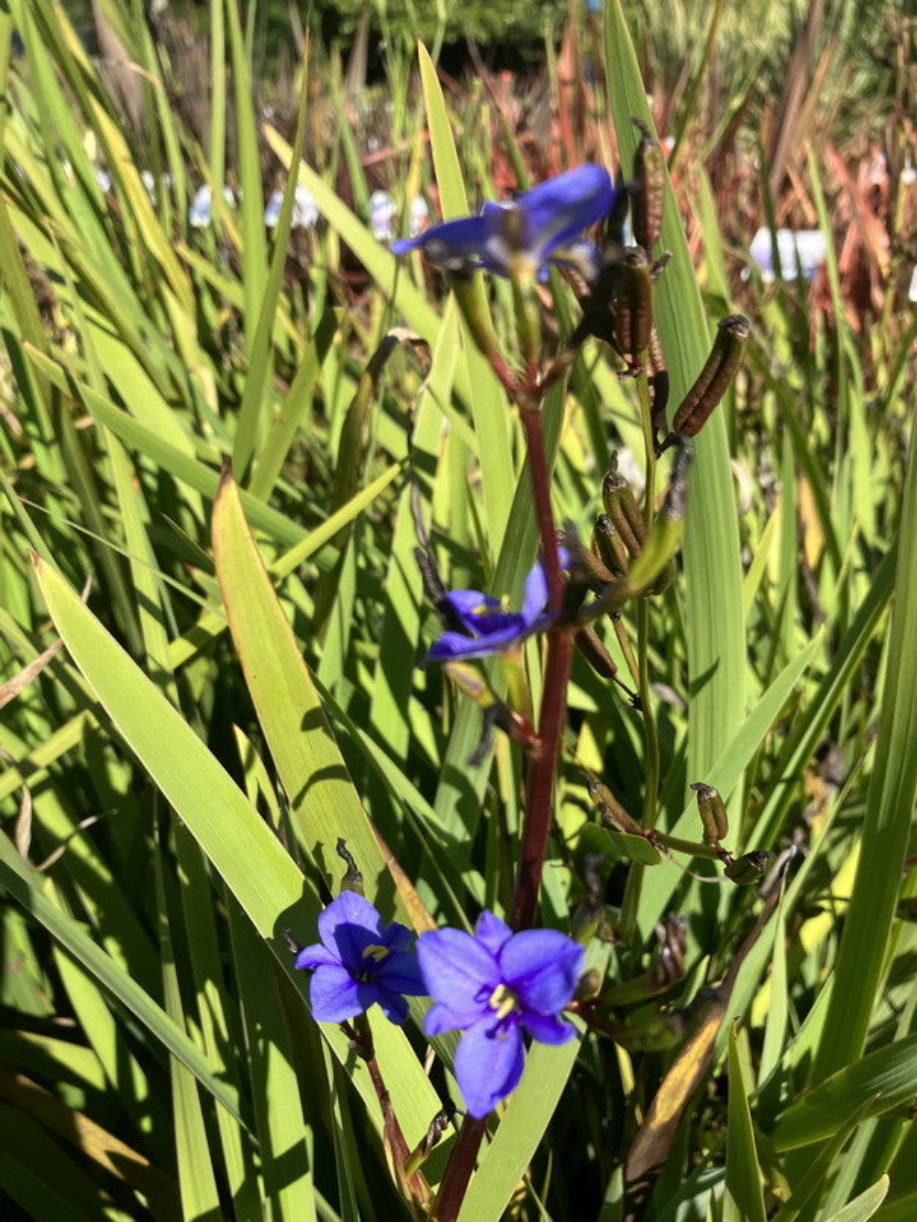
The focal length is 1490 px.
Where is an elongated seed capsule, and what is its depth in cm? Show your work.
Location: (711, 378)
Endpoints: (664, 449), (744, 316)
Span in pixels = √((744 - 664)² + (449 - 316)²) = 155 px
Actual span ≈ 2.3 cm
Depth = focal length · actual span / span in pixels = 1490 · 2.3 / 155 = 22.1 cm
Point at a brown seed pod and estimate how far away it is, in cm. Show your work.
Location: (647, 188)
Endpoints: (644, 123), (647, 250)
Span in pixels = √((647 - 644)² + (250 - 123)²) = 127 px
Actual span ≈ 1.8 cm
Depth = focal length · actual span / span in pixels = 1490 · 1.8 / 127 = 21.1 cm
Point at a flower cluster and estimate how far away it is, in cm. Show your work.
Location: (456, 986)
Endpoints: (308, 946), (575, 1031)
Span in pixels = √((575 - 308)² + (1031 - 946)²) = 280 px
Actual span ≈ 3.5 cm
Depth = focal length · actual span / span in pixels = 1490 · 3.5 / 280 = 18.6 cm
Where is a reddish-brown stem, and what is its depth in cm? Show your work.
Location: (543, 786)
Endpoints: (522, 928), (561, 631)
Span in pixels = √((561 - 522)² + (928 - 631)²) = 300 px
Actual span ≈ 3.8 cm
Depth = focal length · actual span / span in pixels = 1490 · 3.8 / 300 = 18.9 cm
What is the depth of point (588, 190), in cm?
16.3
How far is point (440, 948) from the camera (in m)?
0.183
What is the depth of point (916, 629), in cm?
24.8
